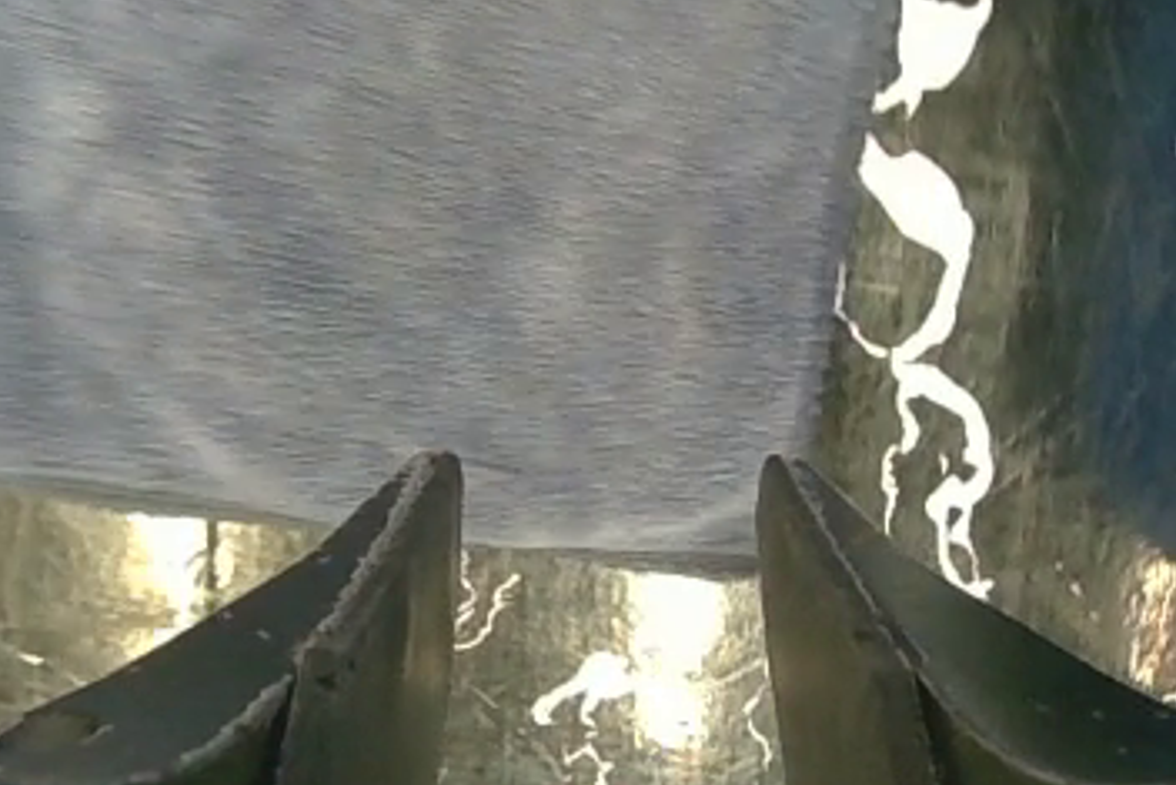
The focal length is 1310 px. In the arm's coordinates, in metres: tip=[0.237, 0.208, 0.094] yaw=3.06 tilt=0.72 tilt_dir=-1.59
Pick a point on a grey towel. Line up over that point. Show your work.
Grey towel: pixel (212, 8)
Where the gripper would land: (639, 359)
Error right in the picture ≈ -0.072 m
Error up in the picture ≈ 0.061 m
Picture right, in the arm's axes = (cos(yaw), sin(yaw)) = (cos(3.06), sin(3.06)) = (-0.997, 0.082)
Picture up, in the arm's axes = (-sin(yaw), cos(yaw)) = (-0.082, -0.997)
Move = error right · picture right + error up · picture up = -0.072 · (-0.997, 0.082) + 0.061 · (-0.082, -0.997) = (0.067, -0.067) m
Target = tip + move = (0.237, 0.208) + (0.067, -0.067) = (0.304, 0.141) m
Distance to move = √(0.067² + (-0.067)²) = 0.095 m
Lined up to begin with (within 0.02 m)? 0.095 ≥ 0.02, so no
